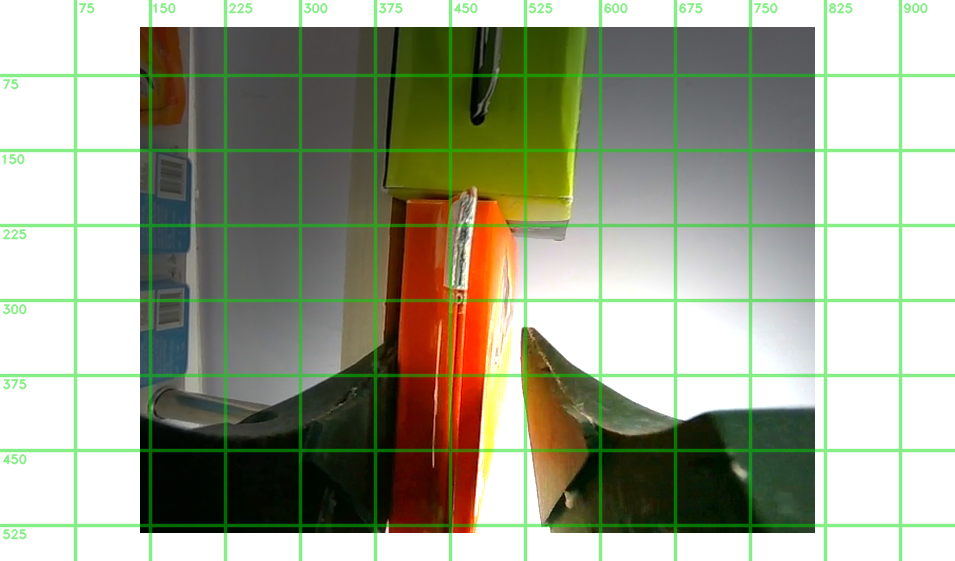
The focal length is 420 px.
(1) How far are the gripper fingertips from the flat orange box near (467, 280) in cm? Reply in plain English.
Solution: Close to 4.8 centimeters.
